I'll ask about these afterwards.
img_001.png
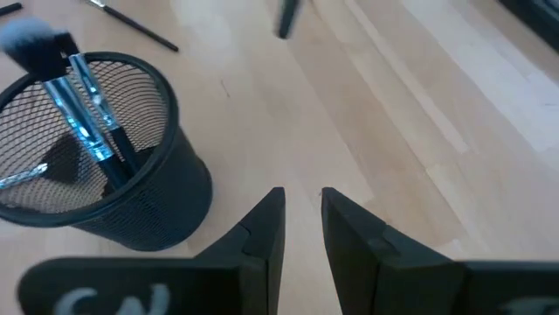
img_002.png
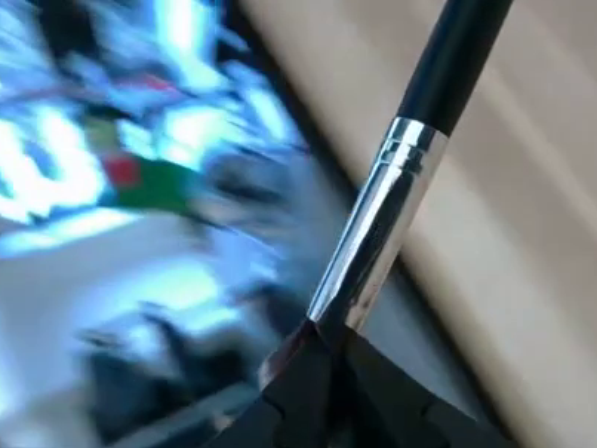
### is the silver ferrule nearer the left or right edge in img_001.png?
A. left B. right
A

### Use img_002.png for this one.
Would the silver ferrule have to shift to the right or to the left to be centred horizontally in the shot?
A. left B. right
A

